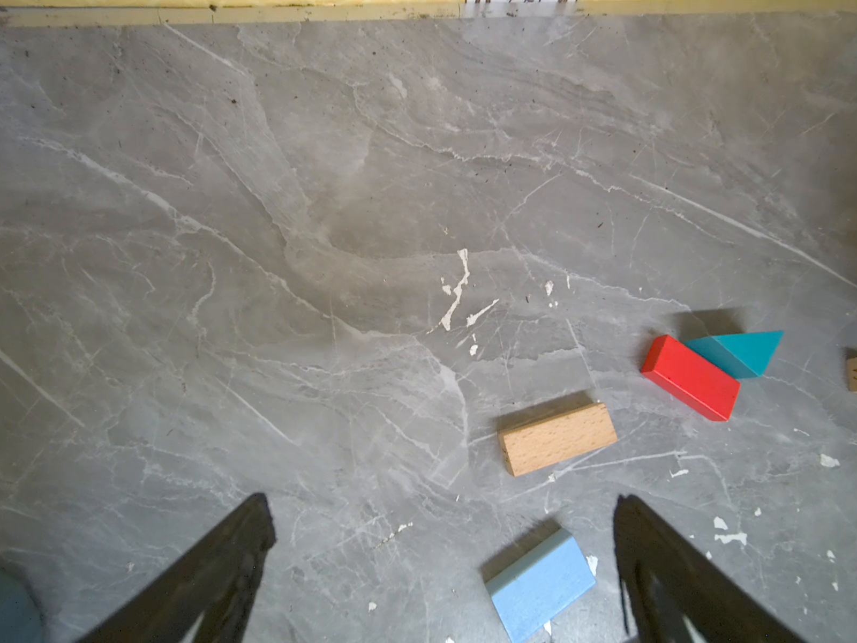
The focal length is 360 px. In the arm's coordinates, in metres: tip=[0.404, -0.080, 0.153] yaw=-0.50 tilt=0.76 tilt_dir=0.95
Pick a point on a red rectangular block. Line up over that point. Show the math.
Red rectangular block: pixel (686, 376)
Going straight down, the gripper lands at: (411, 464)
Offset right in the image ≈ 0.188 m
Offset up in the image ≈ 0.052 m
Image right, in the arm's axes = (cos(yaw), sin(yaw)) = (cos(-0.50), sin(-0.50)) = (0.878, -0.479)
Image up, in the arm's axes = (-sin(yaw), cos(yaw)) = (0.479, 0.878)
Move = offset right × image right + offset up × image up = 0.188 × (0.878, -0.479) + 0.052 × (0.479, 0.878) = (0.190, -0.044) m
Target = tip + move = (0.404, -0.080) + (0.190, -0.044) = (0.594, -0.124) m
Distance to move = √(0.190² + (-0.044)²) = 0.195 m
Lined up already (within 0.02 m)? 0.195 ≥ 0.02, so no
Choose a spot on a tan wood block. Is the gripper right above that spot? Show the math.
Tan wood block: pixel (543, 443)
Going straight down, the gripper lands at: (411, 464)
Offset right in the image ≈ 0.082 m
Offset up in the image ≈ 0.012 m
Image right, in the arm's axes = (cos(yaw), sin(yaw)) = (cos(-0.50), sin(-0.50)) = (0.878, -0.479)
Image up, in the arm's axes = (-sin(yaw), cos(yaw)) = (0.479, 0.878)
Move = offset right × image right + offset up × image up = 0.082 × (0.878, -0.479) + 0.012 × (0.479, 0.878) = (0.078, -0.029) m
Target = tip + move = (0.404, -0.080) + (0.078, -0.029) = (0.482, -0.109) m
Distance to move = √(0.078² + (-0.029)²) = 0.083 m
Lined up (within 0.02 m)? 0.083 ≥ 0.02, so no
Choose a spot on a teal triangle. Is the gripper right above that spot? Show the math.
Teal triangle: pixel (751, 346)
Going straight down, the gripper lands at: (411, 464)
Offset right in the image ≈ 0.227 m
Offset up in the image ≈ 0.069 m
Image right, in the arm's axes = (cos(yaw), sin(yaw)) = (cos(-0.50), sin(-0.50)) = (0.878, -0.479)
Image up, in the arm's axes = (-sin(yaw), cos(yaw)) = (0.479, 0.878)
Move = offset right × image right + offset up × image up = 0.227 × (0.878, -0.479) + 0.069 × (0.479, 0.878) = (0.232, -0.048) m
Target = tip + move = (0.404, -0.080) + (0.232, -0.048) = (0.636, -0.128) m
Distance to move = √(0.232² + (-0.048)²) = 0.237 m
Lined up (within 0.02 m)? 0.237 ≥ 0.02, so no
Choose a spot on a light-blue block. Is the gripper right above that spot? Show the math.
Light-blue block: pixel (536, 588)
Going straight down, the gripper lands at: (411, 464)
Offset right in the image ≈ 0.072 m
Offset up in the image ≈ -0.063 m
Image right, in the arm's axes = (cos(yaw), sin(yaw)) = (cos(-0.50), sin(-0.50)) = (0.878, -0.479)
Image up, in the arm's axes = (-sin(yaw), cos(yaw)) = (0.479, 0.878)
Move = offset right × image right + offset up × image up = 0.072 × (0.878, -0.479) + (-0.063) × (0.479, 0.878) = (0.033, -0.090) m
Target = tip + move = (0.404, -0.080) + (0.033, -0.090) = (0.437, -0.170) m
Distance to move = √(0.033² + (-0.090)²) = 0.096 m
Lined up (within 0.02 m)? 0.096 ≥ 0.02, so no
